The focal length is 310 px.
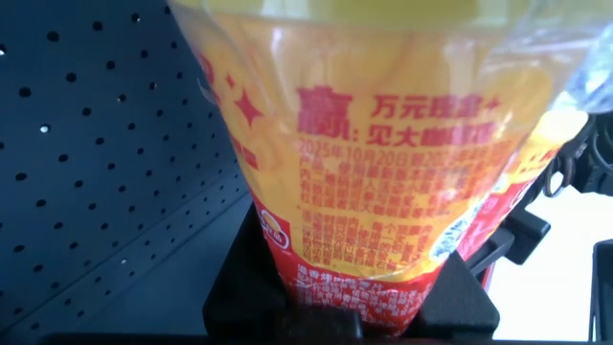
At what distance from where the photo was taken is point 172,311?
15.72 inches
